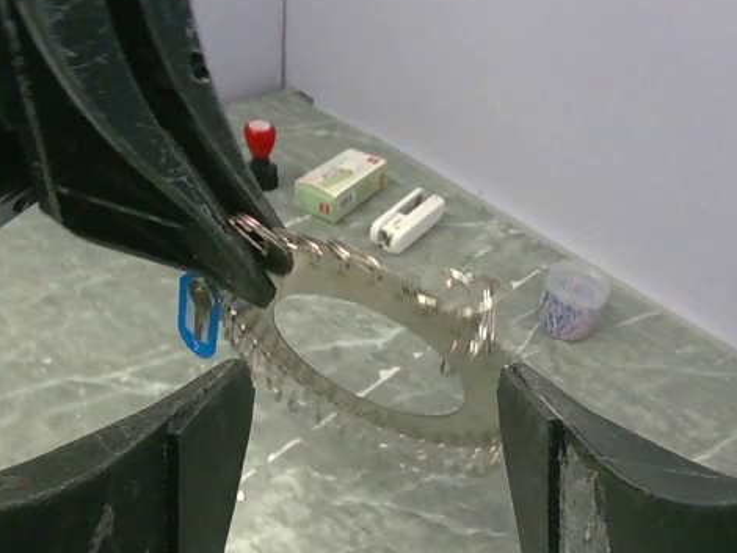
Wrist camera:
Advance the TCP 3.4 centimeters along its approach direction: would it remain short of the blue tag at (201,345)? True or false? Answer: true
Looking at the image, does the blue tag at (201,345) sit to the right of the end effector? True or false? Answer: false
